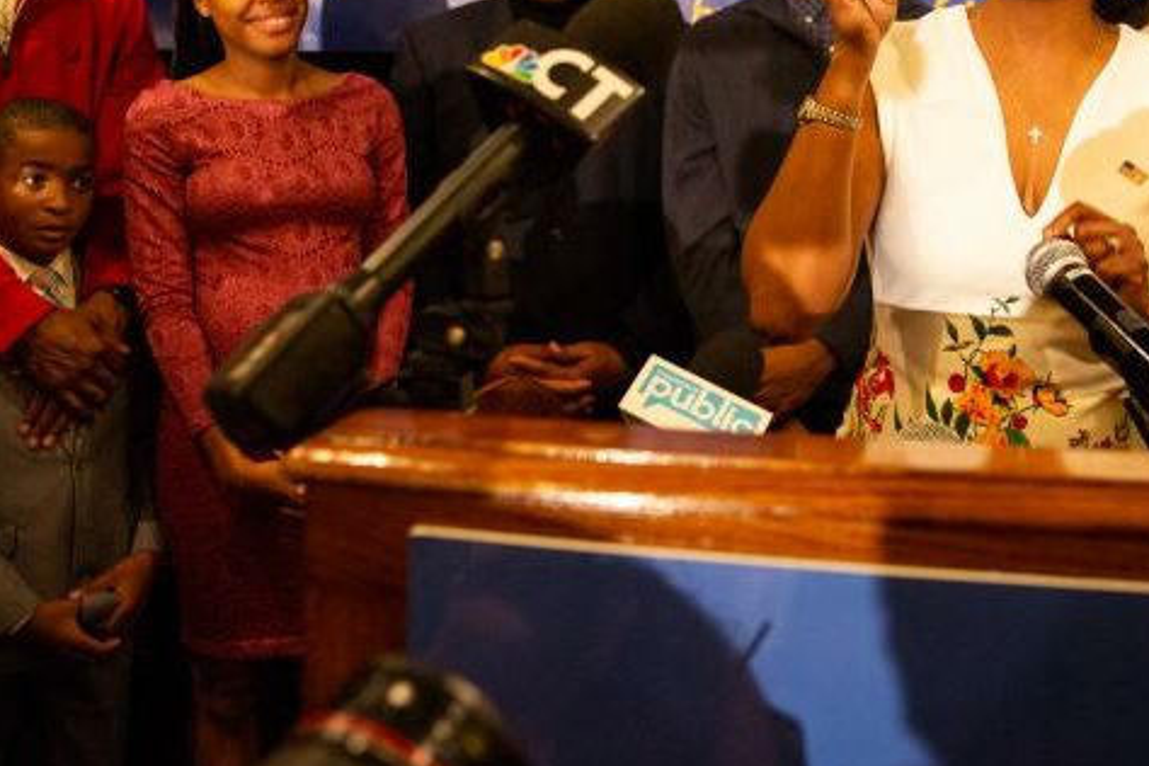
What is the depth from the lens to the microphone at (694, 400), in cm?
156.2
